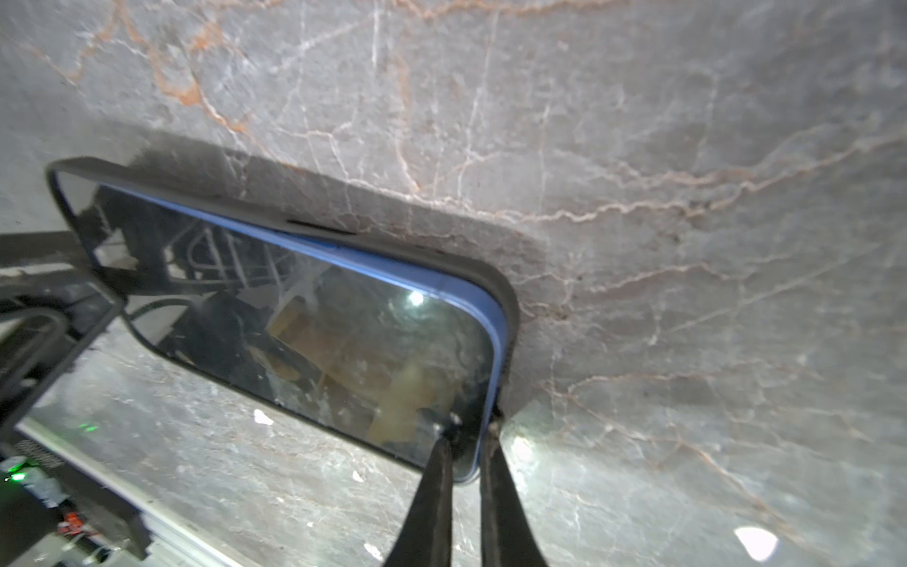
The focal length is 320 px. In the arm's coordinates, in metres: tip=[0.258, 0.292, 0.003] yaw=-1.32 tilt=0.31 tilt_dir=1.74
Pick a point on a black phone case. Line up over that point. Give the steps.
Black phone case: pixel (510, 294)
Going straight down, the gripper lands at: (463, 449)
Offset right in the picture ~ 0.010 m
Offset up in the picture ~ 0.047 m
Picture right, in the arm's axes = (cos(yaw), sin(yaw)) = (cos(-1.32), sin(-1.32)) = (0.248, -0.969)
Picture up, in the arm's axes = (-sin(yaw), cos(yaw)) = (0.969, 0.248)
Move = offset right * picture right + offset up * picture up = 0.010 * (0.248, -0.969) + 0.047 * (0.969, 0.248) = (0.048, 0.002) m
New position = tip + move = (0.258, 0.292) + (0.048, 0.002) = (0.306, 0.294) m
Distance to move = sqrt(0.048**2 + 0.002**2) = 0.048 m
Already lined up (within 0.02 m)? 0.048 >= 0.02, so no
